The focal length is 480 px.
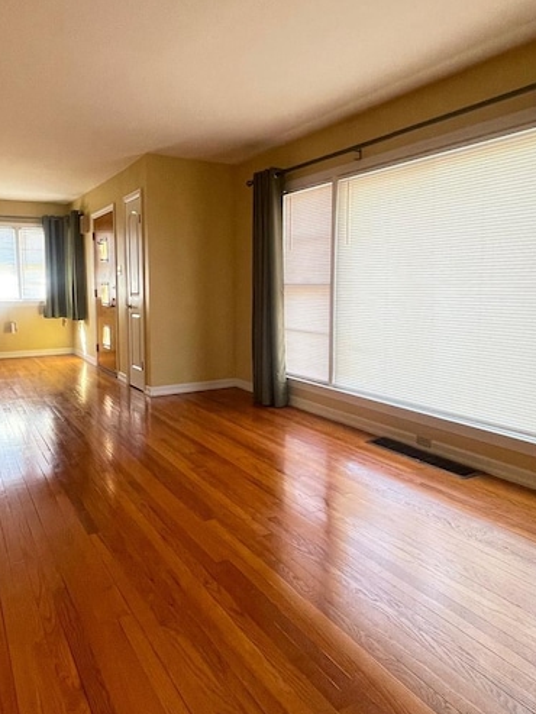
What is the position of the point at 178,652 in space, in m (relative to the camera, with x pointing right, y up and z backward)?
(-0.30, -0.94, -1.55)

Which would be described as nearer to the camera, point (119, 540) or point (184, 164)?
point (119, 540)

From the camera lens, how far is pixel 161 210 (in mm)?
4832

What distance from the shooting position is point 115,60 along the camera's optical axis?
2.64 m

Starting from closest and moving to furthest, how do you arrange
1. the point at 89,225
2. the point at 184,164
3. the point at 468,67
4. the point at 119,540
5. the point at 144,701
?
the point at 144,701 → the point at 119,540 → the point at 468,67 → the point at 184,164 → the point at 89,225

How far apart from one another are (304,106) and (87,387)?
3781 mm

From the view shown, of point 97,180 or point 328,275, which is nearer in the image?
point 328,275

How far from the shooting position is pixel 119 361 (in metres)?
5.95

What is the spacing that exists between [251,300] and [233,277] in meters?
0.43

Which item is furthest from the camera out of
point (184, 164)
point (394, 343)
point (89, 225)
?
point (89, 225)

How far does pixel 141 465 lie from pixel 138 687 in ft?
5.86

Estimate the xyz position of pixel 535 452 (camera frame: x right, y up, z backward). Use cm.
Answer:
(148, -53, -290)

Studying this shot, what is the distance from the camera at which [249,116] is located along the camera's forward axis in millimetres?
3765

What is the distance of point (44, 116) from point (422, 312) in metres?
3.23

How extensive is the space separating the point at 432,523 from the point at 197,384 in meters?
3.31

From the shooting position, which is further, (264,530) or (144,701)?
(264,530)

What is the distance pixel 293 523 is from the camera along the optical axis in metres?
2.43

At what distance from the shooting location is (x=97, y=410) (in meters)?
4.44

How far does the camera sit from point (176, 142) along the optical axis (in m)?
4.35

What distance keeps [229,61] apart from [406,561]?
2.83m

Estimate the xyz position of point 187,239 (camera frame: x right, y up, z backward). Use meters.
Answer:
(-0.90, 1.28, -5.04)

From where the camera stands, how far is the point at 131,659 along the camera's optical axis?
4.95 ft

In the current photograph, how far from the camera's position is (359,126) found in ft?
12.3
